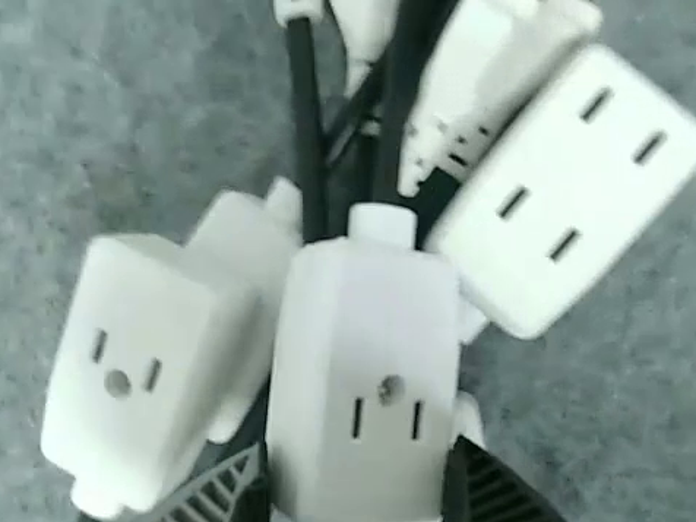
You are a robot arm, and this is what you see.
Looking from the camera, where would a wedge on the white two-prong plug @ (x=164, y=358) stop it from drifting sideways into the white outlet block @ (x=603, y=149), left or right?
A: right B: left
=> A
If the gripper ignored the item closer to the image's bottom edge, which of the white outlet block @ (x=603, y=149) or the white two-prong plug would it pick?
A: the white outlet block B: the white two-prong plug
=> A
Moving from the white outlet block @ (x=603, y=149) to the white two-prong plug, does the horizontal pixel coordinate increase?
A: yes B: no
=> B
